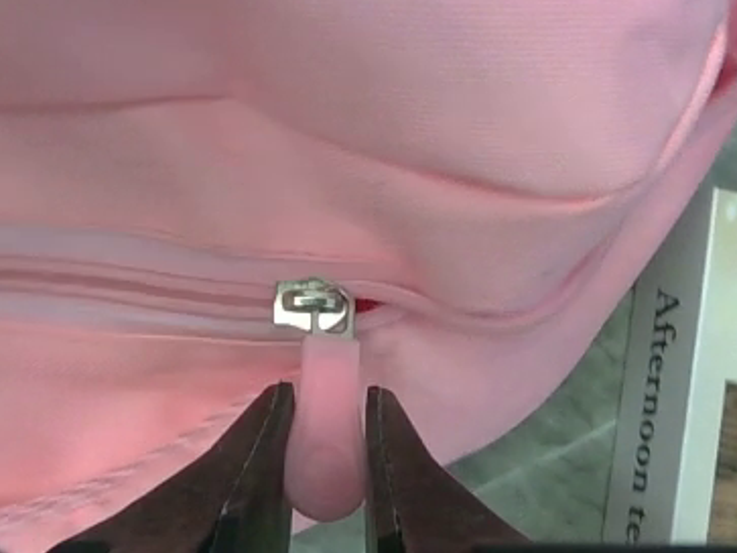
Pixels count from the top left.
the spot at pixel [382, 490] camera distance (metres): 0.09
camera depth of the spot at pixel [319, 157] (metres): 0.13
dist the spot at pixel [382, 490] to the spot at pixel [315, 486] (metres): 0.03
distance camera to the spot at pixel [315, 486] (metres): 0.12
true distance the spot at pixel [281, 251] to the spot at pixel [279, 450] (metres): 0.04
the spot at pixel [451, 31] distance from viewpoint (metres): 0.11
